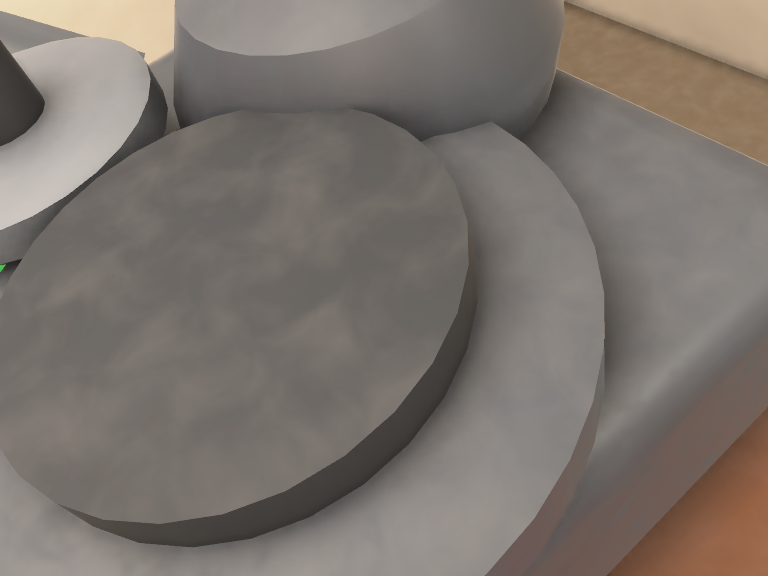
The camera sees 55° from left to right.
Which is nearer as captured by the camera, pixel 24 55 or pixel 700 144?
pixel 700 144

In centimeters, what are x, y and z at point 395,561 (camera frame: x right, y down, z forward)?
(0.5, 12.9, 34.7)

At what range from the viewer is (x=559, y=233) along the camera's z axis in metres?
0.443

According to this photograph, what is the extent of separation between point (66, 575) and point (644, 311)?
14.27 inches

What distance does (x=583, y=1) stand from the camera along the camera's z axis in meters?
2.202

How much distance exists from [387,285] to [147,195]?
0.645 feet

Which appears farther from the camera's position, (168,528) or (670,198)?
(670,198)

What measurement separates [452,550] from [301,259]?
0.180 metres

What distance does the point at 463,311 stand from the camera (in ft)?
1.277

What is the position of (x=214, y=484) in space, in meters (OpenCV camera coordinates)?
(-0.081, 0.094, 0.351)

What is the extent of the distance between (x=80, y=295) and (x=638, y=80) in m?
1.848

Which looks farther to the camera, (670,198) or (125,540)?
(670,198)

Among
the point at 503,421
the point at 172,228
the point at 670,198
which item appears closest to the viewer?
the point at 503,421

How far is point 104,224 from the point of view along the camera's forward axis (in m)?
0.486

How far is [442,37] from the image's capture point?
49.3 centimetres

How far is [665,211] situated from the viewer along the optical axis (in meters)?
0.502

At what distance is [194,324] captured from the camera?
41.5cm

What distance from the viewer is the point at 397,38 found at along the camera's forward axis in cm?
48.5

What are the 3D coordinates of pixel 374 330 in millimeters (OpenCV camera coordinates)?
(-5, 22, 383)

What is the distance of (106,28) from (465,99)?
4.968ft

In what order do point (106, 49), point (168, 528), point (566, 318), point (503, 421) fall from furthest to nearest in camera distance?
point (106, 49) → point (566, 318) → point (503, 421) → point (168, 528)

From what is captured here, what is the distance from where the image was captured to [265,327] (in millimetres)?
401

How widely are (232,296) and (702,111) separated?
1750 millimetres
